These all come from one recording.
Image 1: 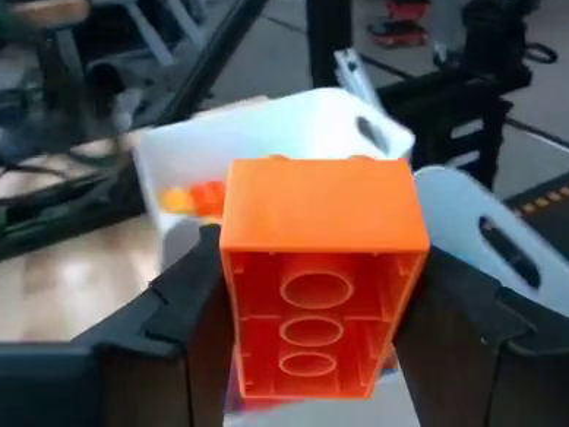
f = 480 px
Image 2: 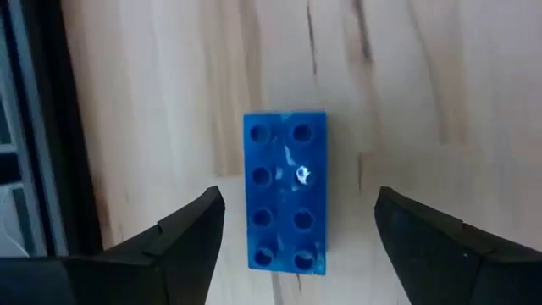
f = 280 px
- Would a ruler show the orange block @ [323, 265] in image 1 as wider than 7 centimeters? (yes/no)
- No
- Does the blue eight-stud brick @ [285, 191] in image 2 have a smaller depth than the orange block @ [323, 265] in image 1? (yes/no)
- No
